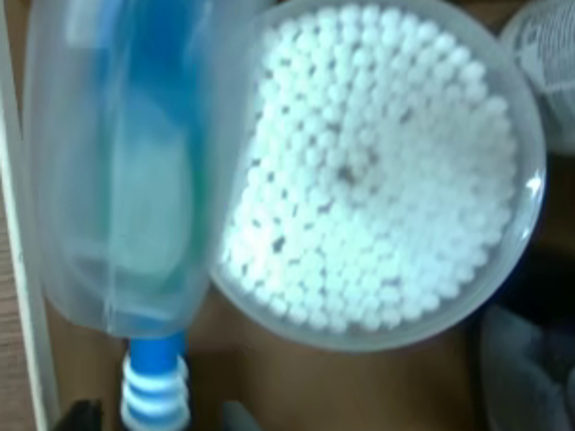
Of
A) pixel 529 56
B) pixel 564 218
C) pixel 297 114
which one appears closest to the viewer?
pixel 297 114

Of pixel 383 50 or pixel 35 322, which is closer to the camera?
pixel 35 322

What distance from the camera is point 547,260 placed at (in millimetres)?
230

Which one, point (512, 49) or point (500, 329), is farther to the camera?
point (500, 329)

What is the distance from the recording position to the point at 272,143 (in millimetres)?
140

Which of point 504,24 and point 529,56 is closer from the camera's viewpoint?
point 529,56

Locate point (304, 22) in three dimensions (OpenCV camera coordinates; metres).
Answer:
(0.003, -0.042, 0.138)

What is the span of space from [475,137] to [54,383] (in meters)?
0.10

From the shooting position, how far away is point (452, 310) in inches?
5.93

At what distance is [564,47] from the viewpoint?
167mm

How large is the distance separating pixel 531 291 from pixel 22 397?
0.18 meters

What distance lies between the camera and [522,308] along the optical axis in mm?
206

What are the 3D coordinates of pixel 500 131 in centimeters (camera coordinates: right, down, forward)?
(4.6, -1.8, 14.9)

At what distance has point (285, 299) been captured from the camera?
0.474 feet

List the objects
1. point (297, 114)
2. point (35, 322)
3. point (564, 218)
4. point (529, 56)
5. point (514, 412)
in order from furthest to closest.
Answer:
point (564, 218)
point (514, 412)
point (529, 56)
point (297, 114)
point (35, 322)

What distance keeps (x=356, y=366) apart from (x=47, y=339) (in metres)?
0.14

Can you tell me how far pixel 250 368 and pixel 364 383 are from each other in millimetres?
41

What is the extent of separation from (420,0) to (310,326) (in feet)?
0.25

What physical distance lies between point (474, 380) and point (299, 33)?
155mm

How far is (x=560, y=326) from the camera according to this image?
0.19 m

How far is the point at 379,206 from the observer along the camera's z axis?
0.15 metres

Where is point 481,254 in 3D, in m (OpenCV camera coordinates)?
(0.042, 0.009, 0.151)

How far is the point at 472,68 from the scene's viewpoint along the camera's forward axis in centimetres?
14.6
